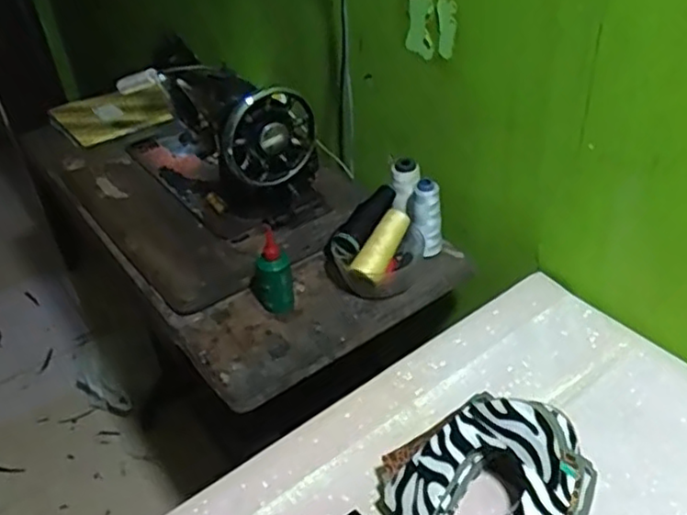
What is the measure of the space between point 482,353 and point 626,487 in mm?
211

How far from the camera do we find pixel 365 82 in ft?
3.435

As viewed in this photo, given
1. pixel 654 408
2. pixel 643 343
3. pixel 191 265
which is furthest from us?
pixel 191 265

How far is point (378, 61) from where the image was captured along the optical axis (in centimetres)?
101.7

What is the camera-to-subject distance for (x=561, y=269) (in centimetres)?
86.9

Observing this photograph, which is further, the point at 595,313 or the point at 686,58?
the point at 595,313

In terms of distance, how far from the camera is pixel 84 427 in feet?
5.514

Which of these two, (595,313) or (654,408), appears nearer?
(654,408)

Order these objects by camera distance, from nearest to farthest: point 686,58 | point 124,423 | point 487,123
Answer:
1. point 686,58
2. point 487,123
3. point 124,423

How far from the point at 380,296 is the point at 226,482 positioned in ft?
1.051

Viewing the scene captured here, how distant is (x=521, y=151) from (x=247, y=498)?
1.692ft

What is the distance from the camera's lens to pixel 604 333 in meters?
0.795

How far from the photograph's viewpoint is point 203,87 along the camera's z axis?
994mm

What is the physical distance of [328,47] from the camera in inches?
40.83

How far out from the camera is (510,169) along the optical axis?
0.864 meters

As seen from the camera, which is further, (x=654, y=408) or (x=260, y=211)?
(x=260, y=211)

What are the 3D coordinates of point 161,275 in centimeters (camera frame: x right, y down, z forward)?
(-23.7, 2.4, 88.7)

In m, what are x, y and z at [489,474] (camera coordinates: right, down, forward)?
(0.147, 0.217, 0.666)

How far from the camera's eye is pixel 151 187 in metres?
1.089

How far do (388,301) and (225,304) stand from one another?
0.216 meters

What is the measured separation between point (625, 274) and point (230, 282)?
51.4 centimetres

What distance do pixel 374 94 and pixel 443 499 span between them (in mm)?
658

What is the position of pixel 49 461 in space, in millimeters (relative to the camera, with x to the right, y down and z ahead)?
(-688, 477, 1618)
